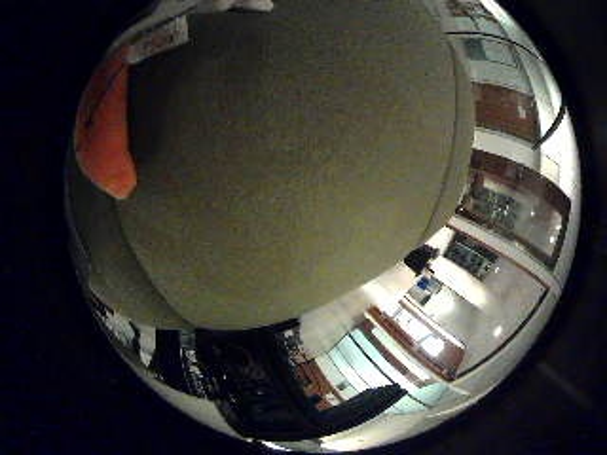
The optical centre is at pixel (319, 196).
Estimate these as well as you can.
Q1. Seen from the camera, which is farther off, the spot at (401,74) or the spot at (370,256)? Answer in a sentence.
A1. The spot at (370,256) is the farther one.

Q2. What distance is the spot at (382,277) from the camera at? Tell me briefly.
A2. Roughly 59.7 in.

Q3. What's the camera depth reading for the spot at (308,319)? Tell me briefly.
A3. Close to 43.6 in.

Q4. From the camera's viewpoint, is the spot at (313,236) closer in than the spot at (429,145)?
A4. yes

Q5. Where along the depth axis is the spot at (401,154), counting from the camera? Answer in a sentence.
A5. It's about 6.3 in away.

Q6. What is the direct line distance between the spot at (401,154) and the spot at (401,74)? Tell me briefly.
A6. Estimated: 3.9 in.

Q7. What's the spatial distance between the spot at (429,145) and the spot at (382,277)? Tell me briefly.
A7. ~72.3 in

